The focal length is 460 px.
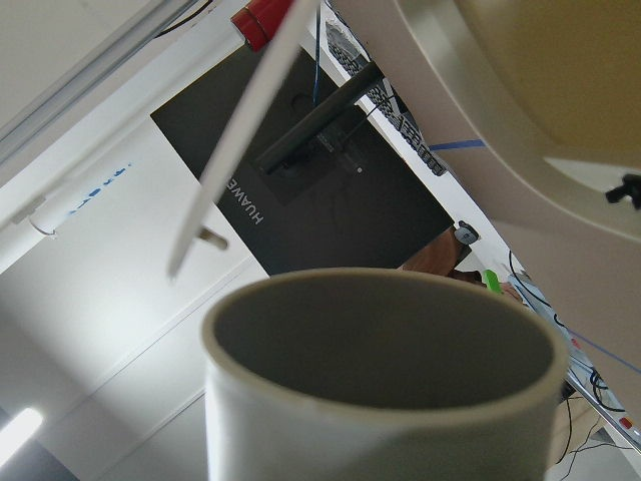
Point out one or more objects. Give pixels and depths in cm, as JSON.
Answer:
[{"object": "bowl", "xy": [471, 120], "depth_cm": 18.3}, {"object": "cup", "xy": [381, 402], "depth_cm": 14.9}]

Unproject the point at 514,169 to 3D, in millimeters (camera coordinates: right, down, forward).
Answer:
(74, -27, 179)

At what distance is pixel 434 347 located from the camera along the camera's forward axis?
143 mm

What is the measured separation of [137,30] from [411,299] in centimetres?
73.1

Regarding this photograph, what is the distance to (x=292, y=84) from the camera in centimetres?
88.5

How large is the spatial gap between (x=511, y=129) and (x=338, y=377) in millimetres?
114

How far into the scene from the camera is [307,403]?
80 millimetres

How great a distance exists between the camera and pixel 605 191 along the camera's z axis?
5.93 inches

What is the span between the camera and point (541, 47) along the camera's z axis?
0.557 feet

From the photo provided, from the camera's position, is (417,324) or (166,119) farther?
(166,119)

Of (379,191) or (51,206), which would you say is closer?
(379,191)

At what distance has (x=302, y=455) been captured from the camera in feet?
0.264

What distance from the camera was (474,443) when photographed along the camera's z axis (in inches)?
3.10

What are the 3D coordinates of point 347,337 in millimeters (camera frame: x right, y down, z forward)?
(8, 31, 148)

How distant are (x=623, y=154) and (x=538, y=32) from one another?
0.192ft

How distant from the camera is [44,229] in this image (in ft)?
7.069

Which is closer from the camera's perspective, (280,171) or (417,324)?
(417,324)

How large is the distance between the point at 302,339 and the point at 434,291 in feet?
0.141
